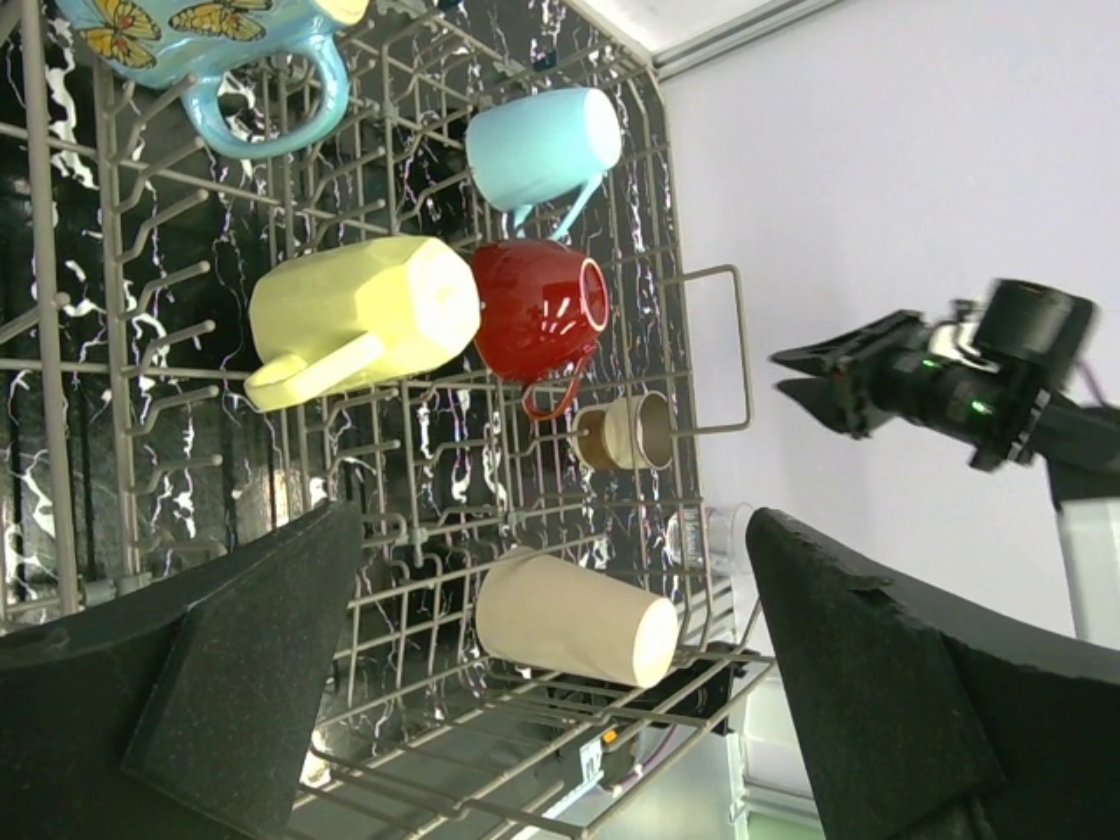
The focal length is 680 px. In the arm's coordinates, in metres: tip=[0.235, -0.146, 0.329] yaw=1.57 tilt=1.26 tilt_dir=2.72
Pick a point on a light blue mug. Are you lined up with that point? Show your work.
Light blue mug: at (550, 144)
Where the gripper would land if lowered straight down: (57, 529)
Offset right in the picture ≈ 0.244 m
Offset up in the picture ≈ 0.295 m
Picture right, in the arm's axes = (cos(yaw), sin(yaw)) = (cos(1.57), sin(1.57)) = (0.001, 1.000)
Picture up, in the arm's axes = (-sin(yaw), cos(yaw)) = (-1.000, 0.001)
Move = offset right × picture right + offset up × picture up = 0.244 × (0.001, 1.000) + 0.295 × (-1.000, 0.001) = (-0.295, 0.244) m
New position = tip + move = (0.235, -0.146) + (-0.295, 0.244) = (-0.060, 0.098) m
Distance to move = √((-0.295)² + 0.244²) = 0.383 m
Lined up (within 0.02 m)? 0.383 ≥ 0.02, so no
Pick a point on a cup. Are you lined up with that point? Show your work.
Cup: at (546, 305)
Where the gripper would land if lowered straight down: (57, 529)
Offset right in the picture ≈ 0.248 m
Offset up in the picture ≈ 0.169 m
Picture right, in the arm's axes = (cos(yaw), sin(yaw)) = (cos(1.57), sin(1.57)) = (0.001, 1.000)
Picture up, in the arm's axes = (-sin(yaw), cos(yaw)) = (-1.000, 0.001)
Move = offset right × picture right + offset up × picture up = 0.248 × (0.001, 1.000) + 0.169 × (-1.000, 0.001) = (-0.169, 0.248) m
New position = tip + move = (0.235, -0.146) + (-0.169, 0.248) = (0.066, 0.102) m
Distance to move = √((-0.169)² + 0.248²) = 0.300 m
Lined up (within 0.02 m)? 0.300 ≥ 0.02, so no
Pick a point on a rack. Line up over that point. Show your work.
Rack: at (457, 480)
Where the gripper would land if lowered straight down: (57, 529)
Offset right in the picture ≈ 0.276 m
Offset up in the picture ≈ 0.050 m
Picture right, in the arm's axes = (cos(yaw), sin(yaw)) = (cos(1.57), sin(1.57)) = (0.001, 1.000)
Picture up, in the arm's axes = (-sin(yaw), cos(yaw)) = (-1.000, 0.001)
Move = offset right × picture right + offset up × picture up = 0.276 × (0.001, 1.000) + 0.050 × (-1.000, 0.001) = (-0.050, 0.276) m
New position = tip + move = (0.235, -0.146) + (-0.050, 0.276) = (0.185, 0.130) m
Distance to move = √((-0.050)² + 0.276²) = 0.280 m
Already lined up (within 0.02 m)? 0.280 ≥ 0.02, so no
